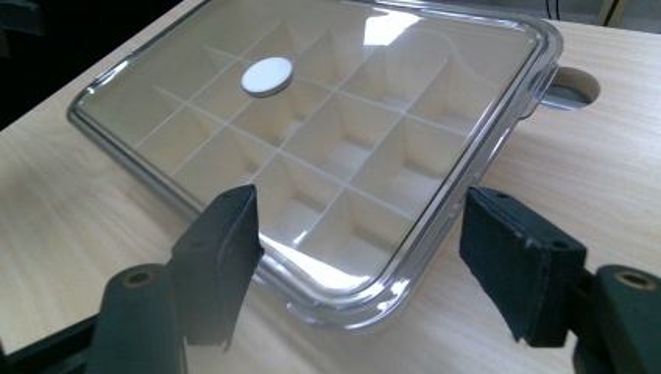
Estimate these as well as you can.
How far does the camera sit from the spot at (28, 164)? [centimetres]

38.0 cm

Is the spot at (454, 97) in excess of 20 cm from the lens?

Yes

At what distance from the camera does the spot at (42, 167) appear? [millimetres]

371 mm

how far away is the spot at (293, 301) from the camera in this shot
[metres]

0.130 m

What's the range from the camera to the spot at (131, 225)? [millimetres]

287 mm

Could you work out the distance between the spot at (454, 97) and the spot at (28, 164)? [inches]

17.9 in

